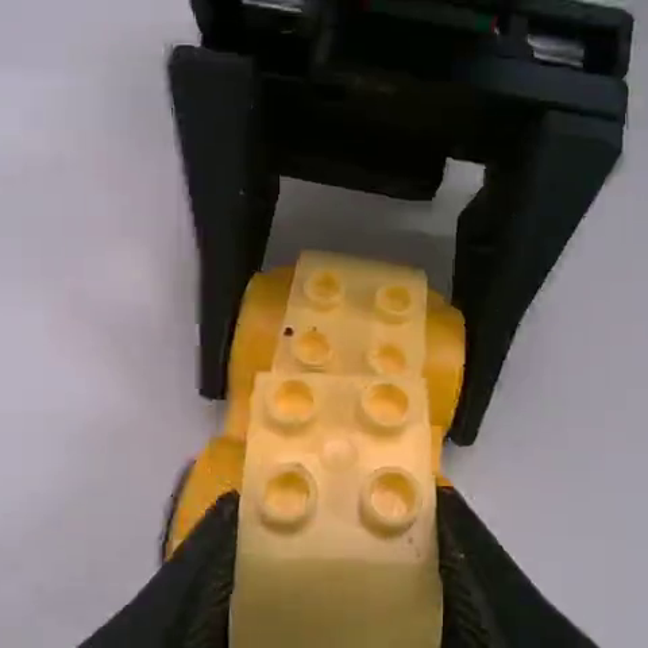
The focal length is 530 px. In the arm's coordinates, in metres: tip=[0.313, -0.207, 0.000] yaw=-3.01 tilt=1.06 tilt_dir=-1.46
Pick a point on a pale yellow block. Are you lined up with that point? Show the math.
Pale yellow block: at (339, 596)
Where the gripper would land if lowered vertically: (338, 520)
Offset right in the image: about -0.001 m
Offset up in the image: about -0.014 m
Image right, in the arm's axes = (cos(yaw), sin(yaw)) = (cos(-3.01), sin(-3.01)) = (-0.991, -0.131)
Image up, in the arm's axes = (-sin(yaw), cos(yaw)) = (0.131, -0.991)
Move = offset right * image right + offset up * image up = -0.001 * (-0.991, -0.131) + (-0.014) * (0.131, -0.991) = (-0.001, 0.014) m
Target = tip + move = (0.313, -0.207) + (-0.001, 0.014) = (0.312, -0.193) m
Length of the move = sqrt((-0.001)^2 + 0.014^2) = 0.014 m
Lined up (within 0.02 m)? 0.014 < 0.02, so yes
